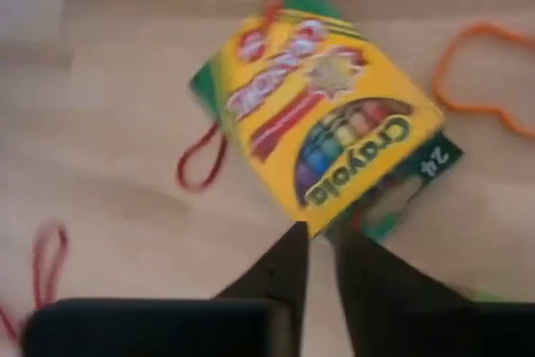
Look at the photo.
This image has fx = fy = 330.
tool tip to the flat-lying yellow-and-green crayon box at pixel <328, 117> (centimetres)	5
